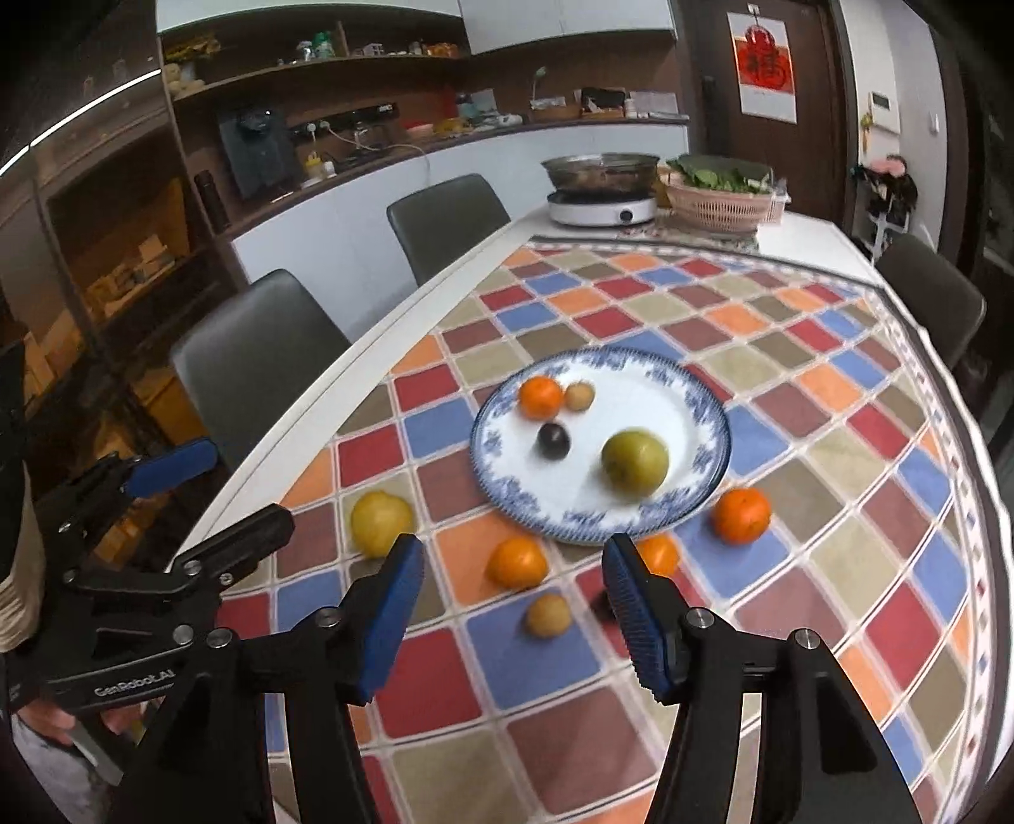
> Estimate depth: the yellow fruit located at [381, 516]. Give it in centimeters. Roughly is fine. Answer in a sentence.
Measured from the camera, the yellow fruit located at [381, 516] is 26 centimeters away.
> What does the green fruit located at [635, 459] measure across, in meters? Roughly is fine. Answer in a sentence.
The real width of the green fruit located at [635, 459] is roughly 0.05 meters.
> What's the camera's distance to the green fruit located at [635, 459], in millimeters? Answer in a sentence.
The green fruit located at [635, 459] is at a depth of 248 millimeters.
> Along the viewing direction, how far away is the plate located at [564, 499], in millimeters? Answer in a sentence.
Looking through the camera, the plate located at [564, 499] is about 282 millimeters away.
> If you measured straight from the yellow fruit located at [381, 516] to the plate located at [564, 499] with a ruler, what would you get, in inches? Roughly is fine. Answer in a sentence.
As the crow flies, the yellow fruit located at [381, 516] to the plate located at [564, 499] is 5 inches.
